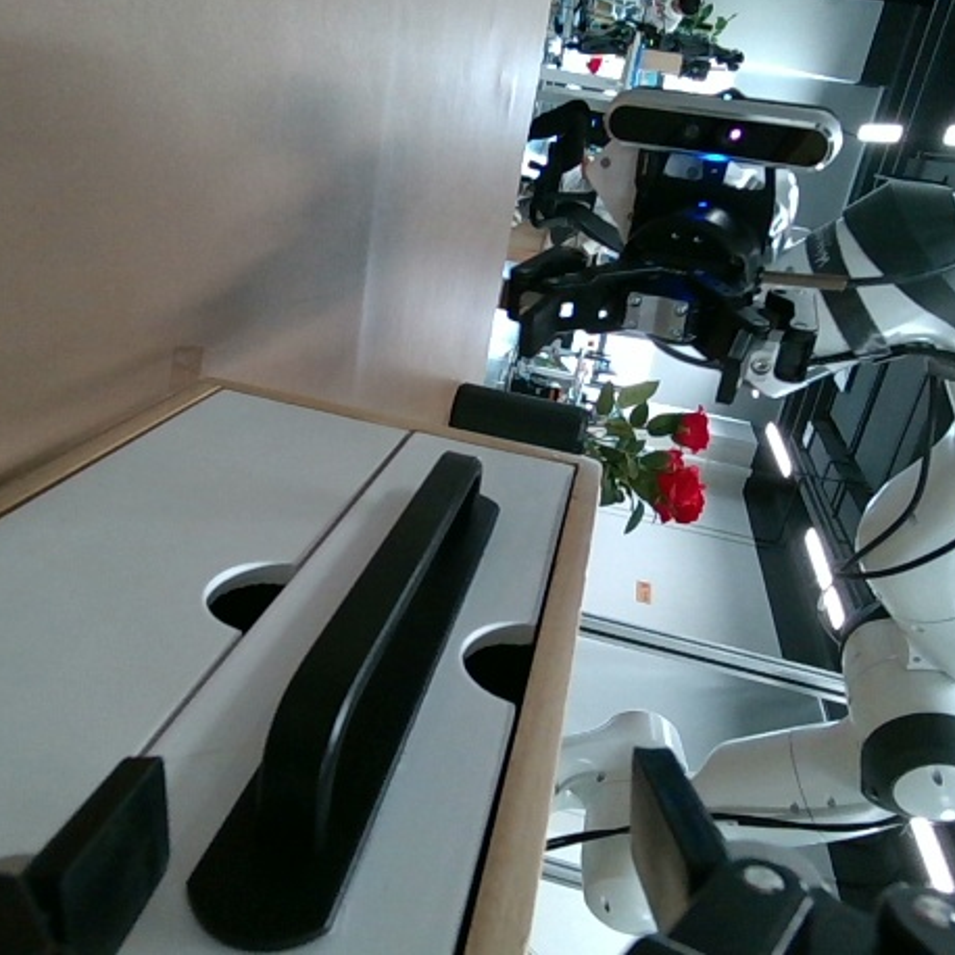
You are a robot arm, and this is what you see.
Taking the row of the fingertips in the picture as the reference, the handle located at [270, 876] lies below it.
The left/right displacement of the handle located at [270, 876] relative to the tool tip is 0.026 m left.
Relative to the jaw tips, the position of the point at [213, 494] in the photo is higher.
